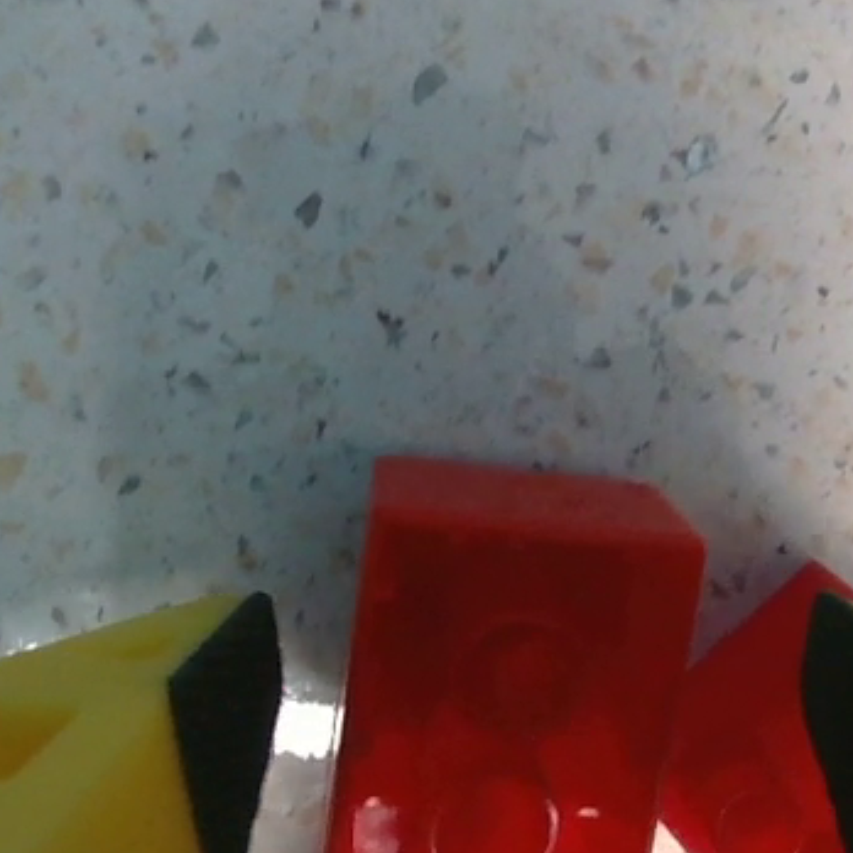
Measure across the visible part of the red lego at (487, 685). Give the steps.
True span: about 3.1 cm
Opposite edges: (352, 667), (672, 710)
Span in the image = sqrt((672 - 352)^2 + (710 - 667)^2) = 323 px
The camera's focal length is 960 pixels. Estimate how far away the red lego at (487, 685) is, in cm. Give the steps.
Distance = focal length * true span / span in the image = 960 * 3.1 / 323 = 9.2 cm
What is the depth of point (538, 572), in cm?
8.9
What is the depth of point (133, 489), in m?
0.104
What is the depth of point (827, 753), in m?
0.087
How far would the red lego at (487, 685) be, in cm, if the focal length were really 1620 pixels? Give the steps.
Distance = focal length * true span / span in the image = 1620 * 3.1 / 323 = 15.5 cm
